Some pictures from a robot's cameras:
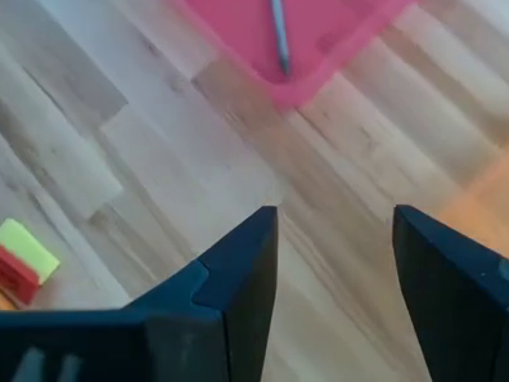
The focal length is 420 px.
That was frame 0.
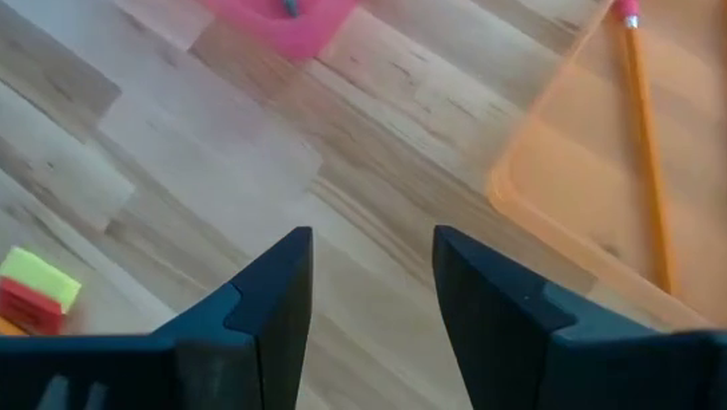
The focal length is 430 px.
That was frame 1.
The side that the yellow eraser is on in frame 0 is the left.
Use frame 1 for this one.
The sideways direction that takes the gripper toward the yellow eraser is left.
